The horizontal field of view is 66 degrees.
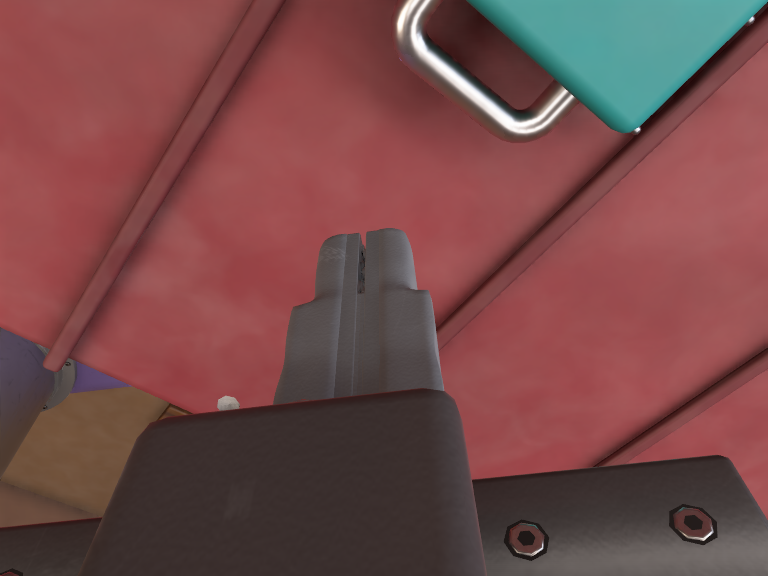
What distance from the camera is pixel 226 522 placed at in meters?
0.047

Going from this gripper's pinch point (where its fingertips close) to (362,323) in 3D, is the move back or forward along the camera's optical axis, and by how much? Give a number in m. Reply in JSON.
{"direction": "back", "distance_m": 0.039}

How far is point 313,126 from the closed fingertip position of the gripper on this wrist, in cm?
12.2

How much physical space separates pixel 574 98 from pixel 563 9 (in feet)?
0.148

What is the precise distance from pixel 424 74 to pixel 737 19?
0.092 m

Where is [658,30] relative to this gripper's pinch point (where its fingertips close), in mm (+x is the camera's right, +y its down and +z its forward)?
(81, -70, 11)

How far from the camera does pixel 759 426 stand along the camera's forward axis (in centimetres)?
37.6

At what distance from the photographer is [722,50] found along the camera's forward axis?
0.242m

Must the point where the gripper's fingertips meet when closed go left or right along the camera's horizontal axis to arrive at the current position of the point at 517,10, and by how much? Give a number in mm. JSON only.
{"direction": "right", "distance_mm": 40}

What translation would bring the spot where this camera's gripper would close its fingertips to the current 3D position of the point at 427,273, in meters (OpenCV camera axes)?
(0.026, -0.004, 0.145)

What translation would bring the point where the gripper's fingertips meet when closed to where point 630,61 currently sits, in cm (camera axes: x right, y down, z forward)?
(7.5, -6.3, 1.5)

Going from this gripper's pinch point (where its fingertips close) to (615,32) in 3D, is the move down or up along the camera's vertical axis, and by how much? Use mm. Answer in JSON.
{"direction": "up", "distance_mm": 70}

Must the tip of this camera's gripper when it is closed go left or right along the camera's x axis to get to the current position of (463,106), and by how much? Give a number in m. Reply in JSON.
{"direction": "right", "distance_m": 0.031}

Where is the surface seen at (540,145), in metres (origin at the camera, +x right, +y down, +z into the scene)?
(0.070, -0.063, 0.264)

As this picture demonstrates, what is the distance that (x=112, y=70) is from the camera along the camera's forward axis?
242 millimetres

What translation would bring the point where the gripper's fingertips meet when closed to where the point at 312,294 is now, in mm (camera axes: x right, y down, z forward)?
(-34, 7, 151)

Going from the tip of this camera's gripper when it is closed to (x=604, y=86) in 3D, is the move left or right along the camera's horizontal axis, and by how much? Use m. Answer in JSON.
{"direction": "right", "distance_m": 0.069}

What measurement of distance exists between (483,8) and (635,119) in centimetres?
5.9

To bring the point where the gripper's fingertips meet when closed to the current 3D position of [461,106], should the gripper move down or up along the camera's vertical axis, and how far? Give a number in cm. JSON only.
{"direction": "up", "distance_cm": 6.0}

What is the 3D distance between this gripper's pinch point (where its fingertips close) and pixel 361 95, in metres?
0.120
